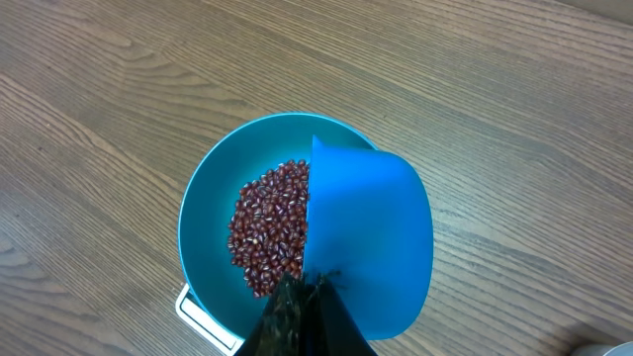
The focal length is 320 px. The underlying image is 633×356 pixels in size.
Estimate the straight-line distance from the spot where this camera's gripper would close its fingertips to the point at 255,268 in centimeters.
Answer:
18.5

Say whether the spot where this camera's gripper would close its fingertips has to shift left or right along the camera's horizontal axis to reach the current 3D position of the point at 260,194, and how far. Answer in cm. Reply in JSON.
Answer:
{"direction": "left", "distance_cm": 4.7}

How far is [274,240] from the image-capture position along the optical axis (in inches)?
10.61

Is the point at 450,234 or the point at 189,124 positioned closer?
the point at 450,234

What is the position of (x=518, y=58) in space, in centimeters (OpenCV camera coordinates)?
(21.2, -12.1, 32.8)

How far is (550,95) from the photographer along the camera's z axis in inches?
12.42

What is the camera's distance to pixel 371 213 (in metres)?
0.109

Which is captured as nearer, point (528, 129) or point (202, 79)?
point (528, 129)

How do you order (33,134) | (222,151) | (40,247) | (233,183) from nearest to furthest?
(222,151)
(233,183)
(40,247)
(33,134)

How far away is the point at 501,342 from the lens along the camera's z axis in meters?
0.279

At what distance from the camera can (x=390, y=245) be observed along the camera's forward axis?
0.349ft

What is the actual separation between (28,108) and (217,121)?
0.264 metres

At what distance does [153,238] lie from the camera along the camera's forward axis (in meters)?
0.347

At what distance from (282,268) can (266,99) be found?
0.192 m

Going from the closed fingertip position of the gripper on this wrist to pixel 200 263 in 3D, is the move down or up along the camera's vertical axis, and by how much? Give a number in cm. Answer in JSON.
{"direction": "down", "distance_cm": 3.2}

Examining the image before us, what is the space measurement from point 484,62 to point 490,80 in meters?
0.021

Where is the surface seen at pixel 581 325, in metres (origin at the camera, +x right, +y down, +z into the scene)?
(0.229, 0.128, 0.273)

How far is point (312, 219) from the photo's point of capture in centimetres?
10.5

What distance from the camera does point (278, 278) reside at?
263 mm

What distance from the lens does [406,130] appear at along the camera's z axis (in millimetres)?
330

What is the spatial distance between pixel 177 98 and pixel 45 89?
190mm

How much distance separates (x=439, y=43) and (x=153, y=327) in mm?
425

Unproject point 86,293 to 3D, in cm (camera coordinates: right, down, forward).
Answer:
(-24.8, 12.8, 34.7)

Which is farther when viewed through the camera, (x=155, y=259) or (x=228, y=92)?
(x=228, y=92)

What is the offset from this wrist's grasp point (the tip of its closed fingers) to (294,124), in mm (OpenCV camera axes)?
(-15, -76, 155)

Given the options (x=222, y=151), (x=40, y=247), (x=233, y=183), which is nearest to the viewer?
(x=222, y=151)

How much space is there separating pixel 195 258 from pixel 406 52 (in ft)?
0.964
